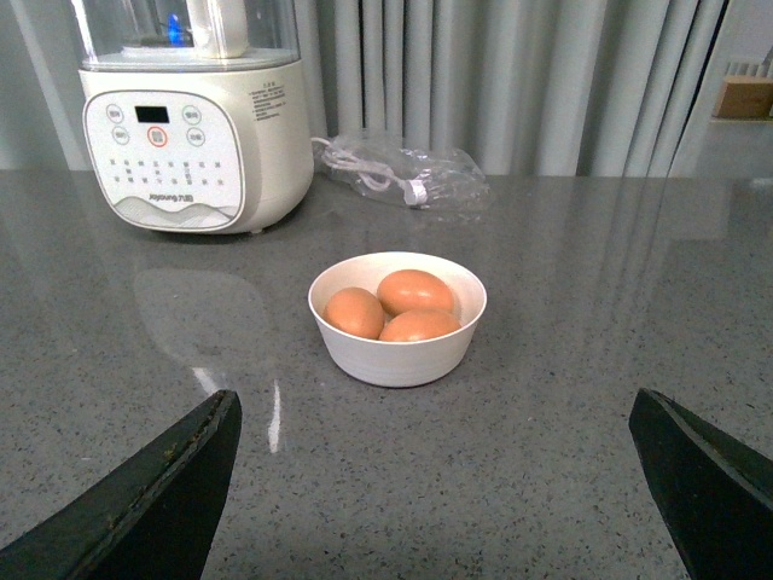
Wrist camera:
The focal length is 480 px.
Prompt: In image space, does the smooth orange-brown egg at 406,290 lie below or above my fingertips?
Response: above

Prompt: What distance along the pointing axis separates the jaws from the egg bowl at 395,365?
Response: 15.0 centimeters

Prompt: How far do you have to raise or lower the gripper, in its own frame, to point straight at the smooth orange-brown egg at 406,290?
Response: 9.7 centimeters down

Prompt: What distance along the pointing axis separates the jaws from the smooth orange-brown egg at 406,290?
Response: 22.0 centimeters

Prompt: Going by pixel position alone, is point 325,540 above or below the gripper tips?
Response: below

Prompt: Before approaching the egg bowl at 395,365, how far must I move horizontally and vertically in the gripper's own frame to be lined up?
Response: 0.4 centimeters left, 10.8 centimeters down

